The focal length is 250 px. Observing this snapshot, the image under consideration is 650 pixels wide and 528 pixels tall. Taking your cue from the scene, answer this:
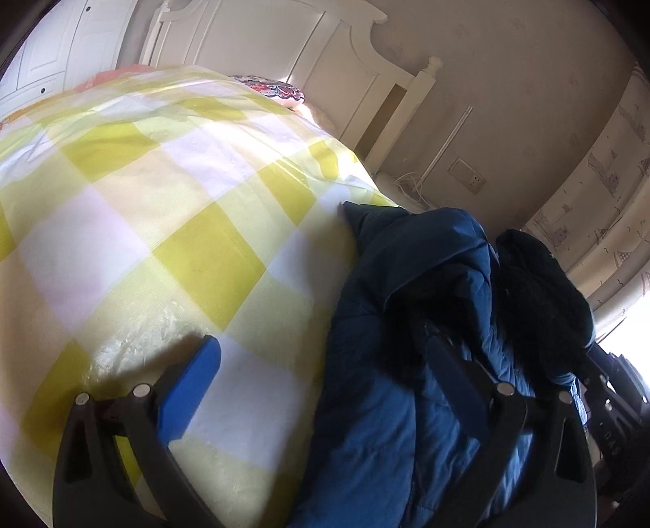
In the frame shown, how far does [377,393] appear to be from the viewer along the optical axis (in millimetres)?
122

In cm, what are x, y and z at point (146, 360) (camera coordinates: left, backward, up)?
(7.3, -7.9, -3.9)

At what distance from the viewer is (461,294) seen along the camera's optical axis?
136mm

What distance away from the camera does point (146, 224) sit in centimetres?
9.8

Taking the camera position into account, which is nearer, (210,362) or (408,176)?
(210,362)

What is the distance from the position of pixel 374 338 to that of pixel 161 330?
0.12 meters

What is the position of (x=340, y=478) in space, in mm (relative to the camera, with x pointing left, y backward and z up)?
(-8, -89, -102)

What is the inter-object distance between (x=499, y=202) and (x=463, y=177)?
223 millimetres

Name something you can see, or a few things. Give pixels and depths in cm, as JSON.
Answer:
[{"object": "bed", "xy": [163, 211], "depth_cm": 10.7}]

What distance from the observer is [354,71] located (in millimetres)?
747

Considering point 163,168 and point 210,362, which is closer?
point 210,362

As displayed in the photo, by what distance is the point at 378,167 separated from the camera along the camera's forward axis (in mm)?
962

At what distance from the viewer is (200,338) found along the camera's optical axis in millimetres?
105

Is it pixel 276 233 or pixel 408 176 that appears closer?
pixel 276 233

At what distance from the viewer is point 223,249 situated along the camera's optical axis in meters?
0.13

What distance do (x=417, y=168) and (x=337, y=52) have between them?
1.947 feet

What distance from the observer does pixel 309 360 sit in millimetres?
138

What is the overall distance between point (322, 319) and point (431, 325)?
7.1 cm
